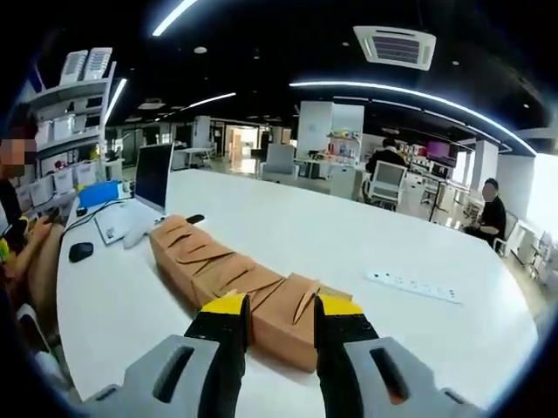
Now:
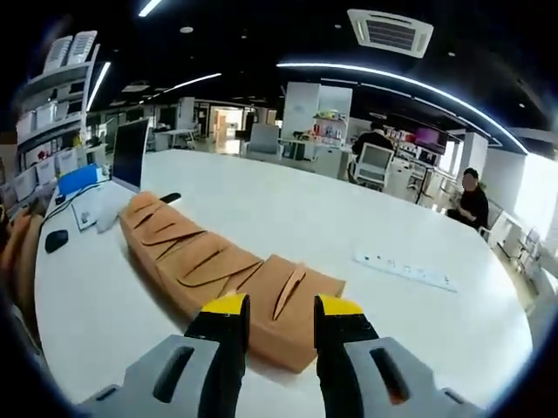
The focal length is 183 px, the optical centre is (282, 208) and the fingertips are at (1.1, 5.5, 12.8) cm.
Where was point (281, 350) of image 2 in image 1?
[296, 349]
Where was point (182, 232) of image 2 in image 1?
[214, 253]
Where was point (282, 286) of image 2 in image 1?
[301, 297]
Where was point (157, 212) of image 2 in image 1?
[189, 235]
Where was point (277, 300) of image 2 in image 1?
[297, 308]
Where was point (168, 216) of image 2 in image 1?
[200, 238]
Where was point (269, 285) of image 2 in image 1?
[290, 297]
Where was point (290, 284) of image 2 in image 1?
[307, 296]
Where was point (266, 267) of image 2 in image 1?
[287, 283]
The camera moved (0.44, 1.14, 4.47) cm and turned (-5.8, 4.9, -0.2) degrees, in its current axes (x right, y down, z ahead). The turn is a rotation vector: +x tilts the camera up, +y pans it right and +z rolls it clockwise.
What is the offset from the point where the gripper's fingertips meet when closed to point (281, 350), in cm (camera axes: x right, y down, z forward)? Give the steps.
Same point in image 1: (296, 349)
Lens distortion: too large to triangulate
Estimated depth ~ 13.5 cm
Right of the camera ~ -0.1 cm
Down from the camera ~ 13.6 cm
Offset = (right, down, depth) - fingertips = (-0.1, 13.6, 13.5) - (1.1, 5.5, 12.8) = (-1.2, 8.1, 0.7) cm
Would closing now pinch that exact spot? no
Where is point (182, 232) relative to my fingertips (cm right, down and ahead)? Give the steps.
Same point in image 1: (214, 253)
Lens distortion: too large to triangulate
Estimated depth ~ 22.6 cm
Right of the camera ~ -13.9 cm
Down from the camera ~ 3.3 cm
Offset = (right, down, depth) - fingertips = (-13.9, 3.3, 22.6) - (1.1, 5.5, 12.8) = (-15.0, -2.2, 9.8) cm
Would closing now pinch that exact spot? no
